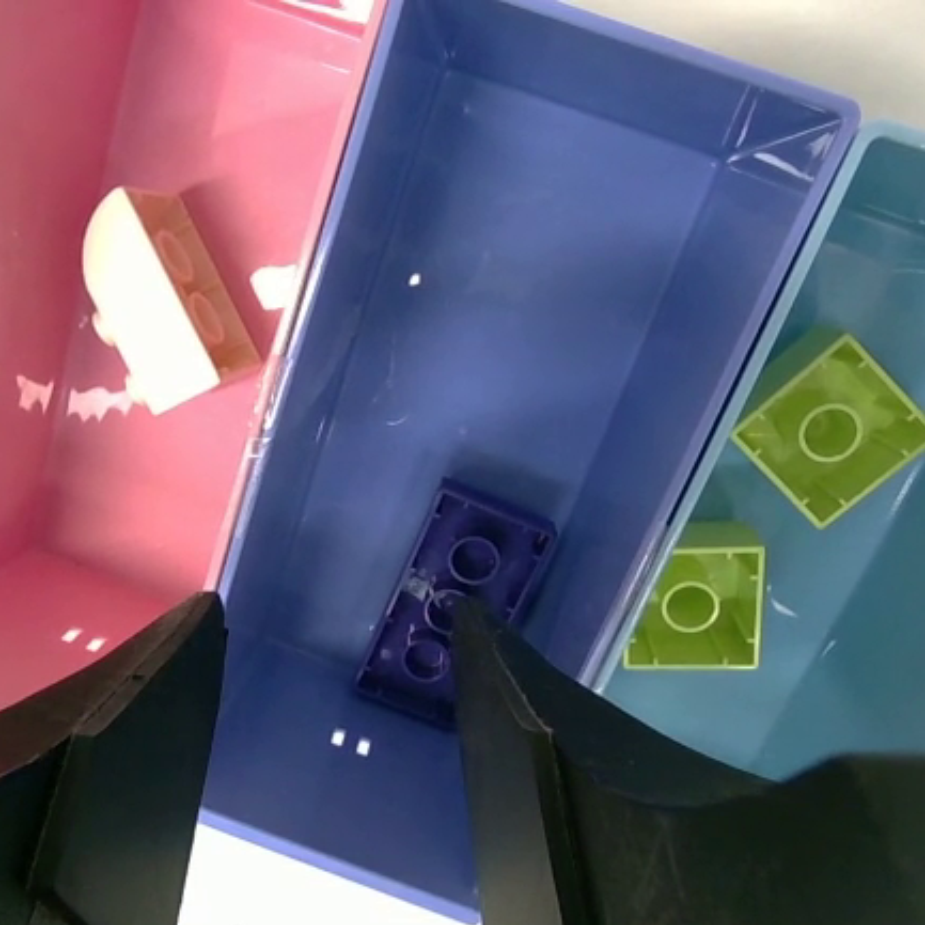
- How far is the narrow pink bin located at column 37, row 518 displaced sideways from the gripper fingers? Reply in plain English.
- For the fingers to line up with the narrow pink bin located at column 37, row 518, the hand should shift 9.0 centimeters left.
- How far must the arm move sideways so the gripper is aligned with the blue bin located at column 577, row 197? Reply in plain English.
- Seen from the wrist camera, the blue bin located at column 577, row 197 is offset from the fingertips by 5.5 centimeters right.
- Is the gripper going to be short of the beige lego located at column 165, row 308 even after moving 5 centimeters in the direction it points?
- Yes.
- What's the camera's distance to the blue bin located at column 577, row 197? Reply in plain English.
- The blue bin located at column 577, row 197 lies at roughly 19.7 centimeters from the camera.
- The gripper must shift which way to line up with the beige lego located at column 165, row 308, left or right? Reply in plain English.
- The lateral correction needed for the beige lego located at column 165, row 308 is to the left.
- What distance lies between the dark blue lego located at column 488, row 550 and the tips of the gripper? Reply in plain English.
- Distance from the fingertips to the dark blue lego located at column 488, row 550: 7.7 centimeters.
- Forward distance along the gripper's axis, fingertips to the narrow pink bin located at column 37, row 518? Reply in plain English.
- The gripper's remaining advance to be level with the narrow pink bin located at column 37, row 518 is 7.1 centimeters.
